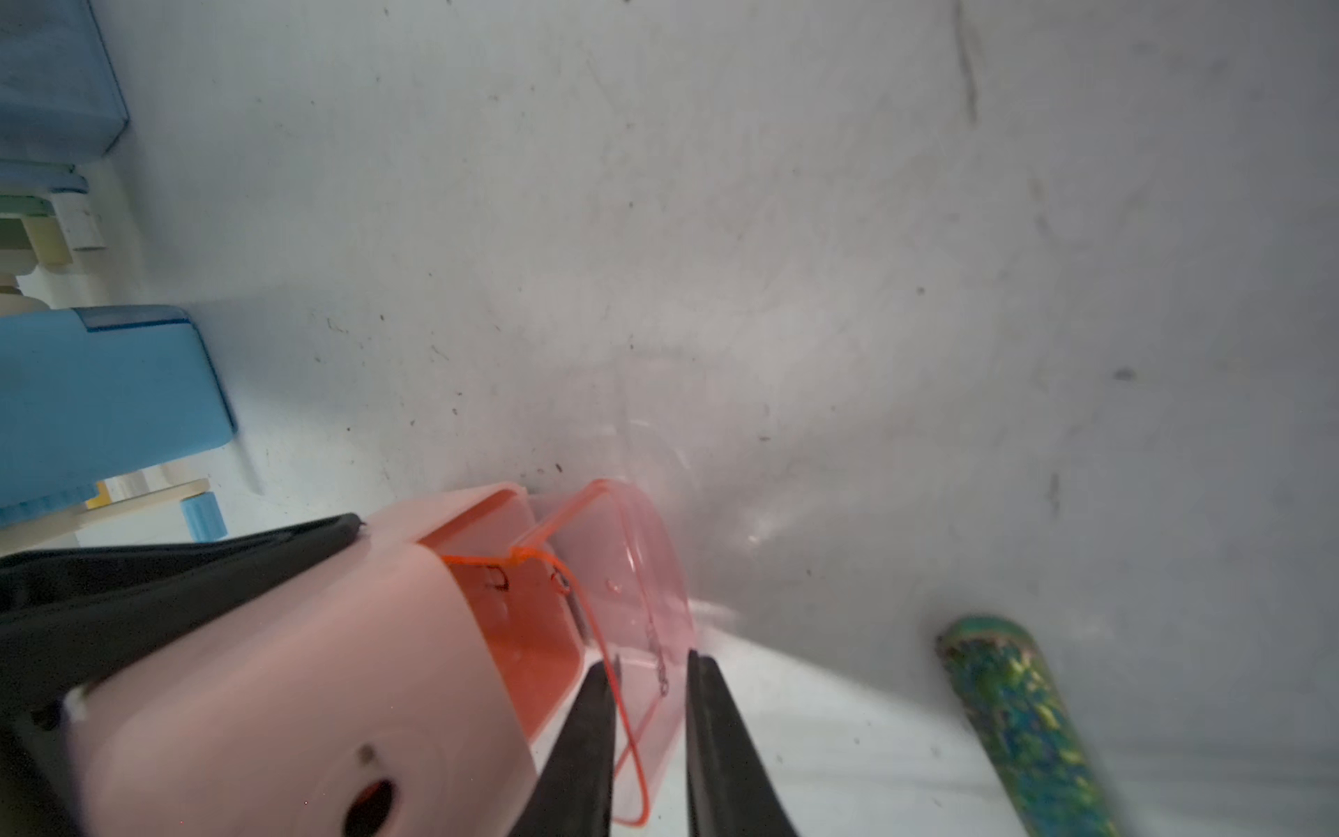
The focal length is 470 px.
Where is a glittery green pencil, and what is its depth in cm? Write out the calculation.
Location: (992, 660)
Opposite edges: (986, 753), (1067, 713)
Size in pixels = √((1067 - 986)² + (753 - 713)²) = 90 px
Real size ≈ 1.4 cm
Depth = focal length × real size / size in pixels = 470 × 1.4 / 90 = 7.3 cm
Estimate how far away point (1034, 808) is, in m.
0.08
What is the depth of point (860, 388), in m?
0.08
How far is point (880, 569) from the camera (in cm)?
8.7
